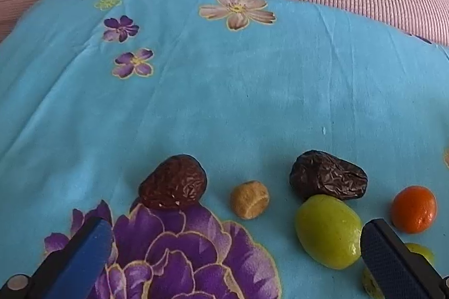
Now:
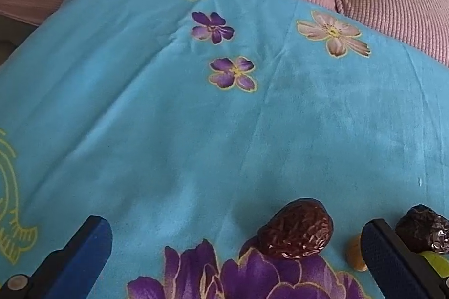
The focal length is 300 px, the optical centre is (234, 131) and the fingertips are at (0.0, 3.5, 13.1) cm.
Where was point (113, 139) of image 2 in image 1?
[38, 134]
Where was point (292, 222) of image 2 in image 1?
[161, 175]
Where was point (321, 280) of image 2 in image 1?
[204, 229]
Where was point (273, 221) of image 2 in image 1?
[149, 177]
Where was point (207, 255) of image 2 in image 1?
[104, 213]
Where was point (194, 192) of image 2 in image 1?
[94, 163]
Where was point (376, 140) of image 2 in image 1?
[270, 97]
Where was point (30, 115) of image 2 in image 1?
out of view
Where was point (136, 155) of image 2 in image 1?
[53, 142]
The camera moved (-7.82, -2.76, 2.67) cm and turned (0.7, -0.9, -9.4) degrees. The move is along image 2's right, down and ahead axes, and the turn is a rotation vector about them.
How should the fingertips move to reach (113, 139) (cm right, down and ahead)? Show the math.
Match in image 1: (38, 134)
Lens distortion: too large to triangulate
Estimated depth ≈ 18.8 cm
Right of the camera ≈ -8.0 cm
Down from the camera ≈ 0.6 cm
From the fingertips = (right, down, depth) - fingertips = (-8.0, 0.6, 18.8) - (0.0, 3.5, 13.1) = (-8.0, -2.9, 5.7) cm
Would closing now pinch that exact spot? no
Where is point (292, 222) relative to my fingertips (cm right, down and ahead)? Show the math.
Match in image 1: (161, 175)
Lens distortion: small
With the camera's turn undone = (161, 175) rotated by (-0.7, 0.9, 9.4) degrees = (159, 166)
Parallax in x = 159 - 292 = -133 px
Pixels from centre = 159 - 234 = -75 px
Depth = (focal length * move right - pixels from centre * move ahead) / parallax = (300 * (-7.82) - (-75) * 2.67) / (-133) = (-2346 - (-200.25)) / (-133) = -2145.75 / (-133) = 16.1 cm
Right of the camera ≈ 3.3 cm
Down from the camera ≈ 5.1 cm
From the fingertips = (right, down, depth) - fingertips = (3.3, 5.1, 16.1) - (0.0, 3.5, 13.1) = (3.3, 1.6, 3.0) cm
Would closing now pinch that exact spot? no
